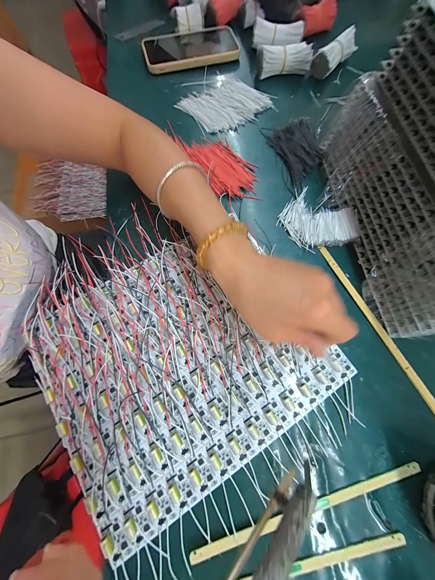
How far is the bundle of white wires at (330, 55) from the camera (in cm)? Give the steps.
Edge pixels: (309, 74), (355, 34)
True size ≈ 10.7 cm
Apparent size = sqrt((355 - 309)^2 + (74 - 34)^2) = 61 px
Focal length ≈ 200 px
Distance = focal length * true size / apparent size = 200 * 10.7 / 61 = 35.1 cm
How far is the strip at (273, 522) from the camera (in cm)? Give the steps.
Edge pixels: (189, 558), (418, 464)
True size ≈ 23.3 cm
Apparent size = sqrt((418 - 189)^2 + (558 - 464)^2) = 248 px
Distance = focal length * true size / apparent size = 200 * 23.3 / 248 = 18.8 cm
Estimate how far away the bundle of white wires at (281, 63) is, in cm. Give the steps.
Edge pixels: (256, 62), (313, 57)
True size ≈ 9.6 cm
Apparent size = sqrt((313 - 256)^2 + (62 - 57)^2) = 57 px
Distance = focal length * true size / apparent size = 200 * 9.6 / 57 = 33.7 cm
